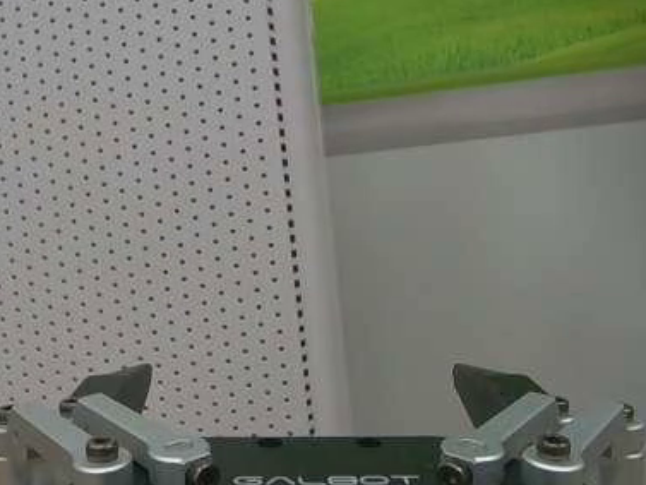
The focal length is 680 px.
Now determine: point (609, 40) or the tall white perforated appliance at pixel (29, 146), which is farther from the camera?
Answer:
point (609, 40)
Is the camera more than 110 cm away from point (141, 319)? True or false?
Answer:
false
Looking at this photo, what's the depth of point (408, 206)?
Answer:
113.2 cm
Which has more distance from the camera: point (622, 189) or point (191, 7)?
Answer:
point (622, 189)
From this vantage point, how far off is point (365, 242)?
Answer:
114.2 cm
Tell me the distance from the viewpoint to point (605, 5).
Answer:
108.4 cm
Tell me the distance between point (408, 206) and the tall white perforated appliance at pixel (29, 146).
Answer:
65.9 cm
